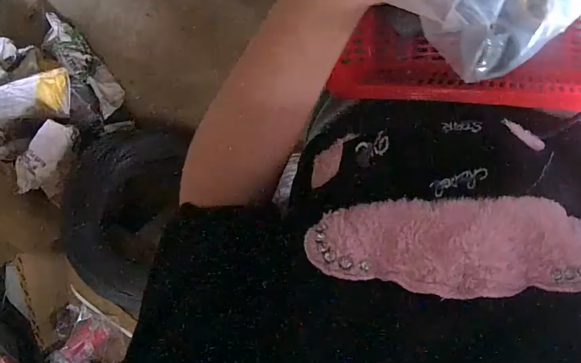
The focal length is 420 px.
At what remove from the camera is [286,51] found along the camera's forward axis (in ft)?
0.81

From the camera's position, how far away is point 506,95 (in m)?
0.30

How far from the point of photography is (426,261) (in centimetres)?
20.0

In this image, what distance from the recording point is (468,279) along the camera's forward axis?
0.620ft

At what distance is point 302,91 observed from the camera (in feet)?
0.88

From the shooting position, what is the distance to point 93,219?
96.7cm

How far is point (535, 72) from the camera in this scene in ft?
1.00

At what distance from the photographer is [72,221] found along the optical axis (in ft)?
3.25

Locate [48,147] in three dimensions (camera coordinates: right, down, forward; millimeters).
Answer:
(-648, -85, 966)

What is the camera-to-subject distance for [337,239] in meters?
0.22

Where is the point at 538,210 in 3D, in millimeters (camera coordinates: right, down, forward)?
(142, 17, 211)
